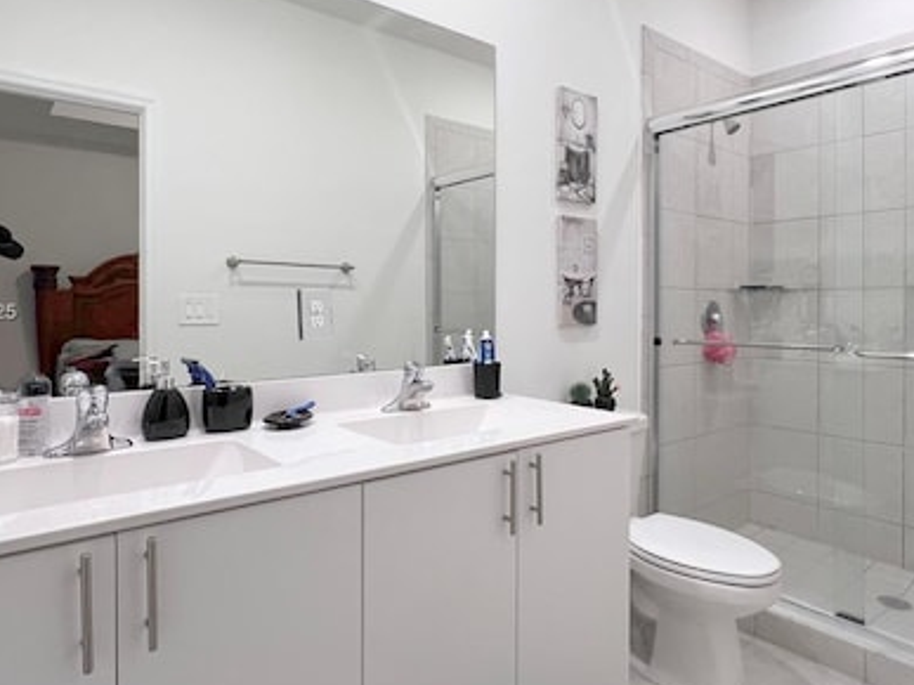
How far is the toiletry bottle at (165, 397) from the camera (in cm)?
131.1
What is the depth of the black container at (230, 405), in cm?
138.9
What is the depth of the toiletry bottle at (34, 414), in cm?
115.7
